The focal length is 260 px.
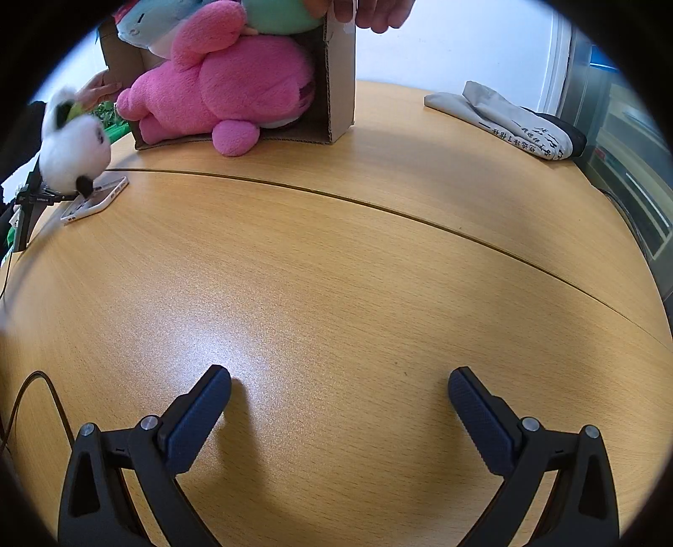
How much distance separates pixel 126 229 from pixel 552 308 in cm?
38.3

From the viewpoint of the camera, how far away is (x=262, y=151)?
0.894 feet

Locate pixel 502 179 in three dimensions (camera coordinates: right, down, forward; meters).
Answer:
(0.193, -0.129, 0.241)

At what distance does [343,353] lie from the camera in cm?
12.5

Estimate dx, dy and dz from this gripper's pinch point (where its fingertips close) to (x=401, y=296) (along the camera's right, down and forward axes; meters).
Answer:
(0.034, -0.033, 0.016)

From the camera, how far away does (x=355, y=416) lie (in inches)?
4.19

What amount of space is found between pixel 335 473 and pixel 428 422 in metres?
0.048

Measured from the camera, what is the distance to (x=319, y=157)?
252 millimetres

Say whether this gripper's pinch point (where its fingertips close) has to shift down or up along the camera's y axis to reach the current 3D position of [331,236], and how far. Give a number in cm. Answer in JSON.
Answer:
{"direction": "up", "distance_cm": 7.3}

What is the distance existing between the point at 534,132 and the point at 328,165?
414 mm

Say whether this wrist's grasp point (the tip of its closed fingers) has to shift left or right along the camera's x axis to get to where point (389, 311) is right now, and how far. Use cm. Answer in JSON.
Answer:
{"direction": "right", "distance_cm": 2.6}

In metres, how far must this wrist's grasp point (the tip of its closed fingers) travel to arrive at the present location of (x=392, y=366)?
0.027

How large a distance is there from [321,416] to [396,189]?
0.189 meters

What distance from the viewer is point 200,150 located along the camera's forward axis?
0.302m

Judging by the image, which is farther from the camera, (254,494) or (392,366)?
(392,366)

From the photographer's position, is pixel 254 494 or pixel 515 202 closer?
pixel 254 494

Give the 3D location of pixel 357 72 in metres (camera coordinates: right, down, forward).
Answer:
(0.068, -0.762, 0.672)

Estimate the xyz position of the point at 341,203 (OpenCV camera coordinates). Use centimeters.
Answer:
(0.3, -6.9, 19.9)

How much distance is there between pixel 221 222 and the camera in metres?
0.189

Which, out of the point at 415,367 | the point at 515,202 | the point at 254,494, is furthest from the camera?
the point at 515,202

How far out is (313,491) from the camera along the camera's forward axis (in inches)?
3.35

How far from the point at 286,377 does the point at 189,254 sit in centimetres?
12.1

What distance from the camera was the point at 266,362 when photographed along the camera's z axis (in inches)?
4.80

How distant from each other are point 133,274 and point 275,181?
0.496ft

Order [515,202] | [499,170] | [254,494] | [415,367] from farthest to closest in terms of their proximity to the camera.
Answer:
[499,170]
[515,202]
[415,367]
[254,494]

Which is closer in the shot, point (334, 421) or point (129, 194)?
point (334, 421)

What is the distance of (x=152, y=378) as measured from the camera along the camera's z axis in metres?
0.113
